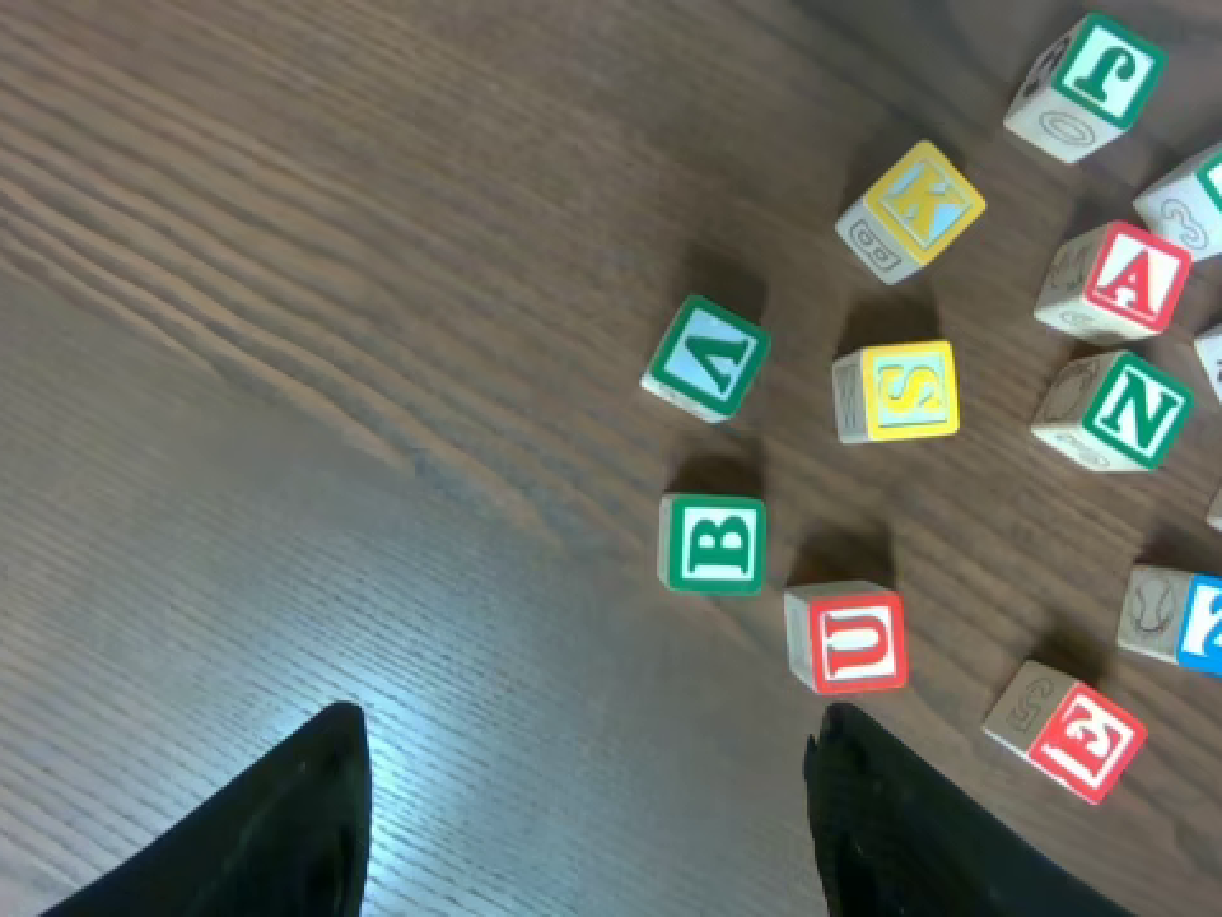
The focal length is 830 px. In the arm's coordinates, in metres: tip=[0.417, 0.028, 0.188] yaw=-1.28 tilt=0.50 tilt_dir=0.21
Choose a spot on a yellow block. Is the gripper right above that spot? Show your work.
Yellow block: at (925, 202)
Where the gripper would land: (555, 580)
Offset right in the picture ≈ 0.116 m
Offset up in the picture ≈ 0.125 m
Picture right, in the arm's axes = (cos(yaw), sin(yaw)) = (cos(-1.28), sin(-1.28)) = (0.287, -0.958)
Picture up, in the arm's axes = (-sin(yaw), cos(yaw)) = (0.958, 0.287)
Move = offset right × picture right + offset up × picture up = 0.116 × (0.287, -0.958) + 0.125 × (0.958, 0.287) = (0.153, -0.075) m
New position = tip + move = (0.417, 0.028) + (0.153, -0.075) = (0.570, -0.047) m
Length of the move = √(0.153² + (-0.075)²) = 0.170 m
Lined up (within 0.02 m)? 0.170 ≥ 0.02, so no
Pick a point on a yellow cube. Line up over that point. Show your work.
Yellow cube: at (892, 380)
Where the gripper would land: (555, 580)
Offset right in the picture ≈ 0.106 m
Offset up in the picture ≈ 0.068 m
Picture right, in the arm's axes = (cos(yaw), sin(yaw)) = (cos(-1.28), sin(-1.28)) = (0.287, -0.958)
Picture up, in the arm's axes = (-sin(yaw), cos(yaw)) = (0.958, 0.287)
Move = offset right × picture right + offset up × picture up = 0.106 × (0.287, -0.958) + 0.068 × (0.958, 0.287) = (0.096, -0.082) m
New position = tip + move = (0.417, 0.028) + (0.096, -0.082) = (0.513, -0.054) m
Length of the move = √(0.096² + (-0.082)²) = 0.126 m
Lined up before the move (within 0.02 m)? 0.126 ≥ 0.02, so no
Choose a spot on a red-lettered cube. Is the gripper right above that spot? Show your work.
Red-lettered cube: at (1118, 276)
Where the gripper would land: (555, 580)
Offset right in the picture ≈ 0.180 m
Offset up in the picture ≈ 0.102 m
Picture right, in the arm's axes = (cos(yaw), sin(yaw)) = (cos(-1.28), sin(-1.28)) = (0.287, -0.958)
Picture up, in the arm's axes = (-sin(yaw), cos(yaw)) = (0.958, 0.287)
Move = offset right × picture right + offset up × picture up = 0.180 × (0.287, -0.958) + 0.102 × (0.958, 0.287) = (0.149, -0.143) m
New position = tip + move = (0.417, 0.028) + (0.149, -0.143) = (0.566, -0.115) m
Length of the move = √(0.149² + (-0.143)²) = 0.207 m
Lined up (within 0.02 m)? 0.207 ≥ 0.02, so no
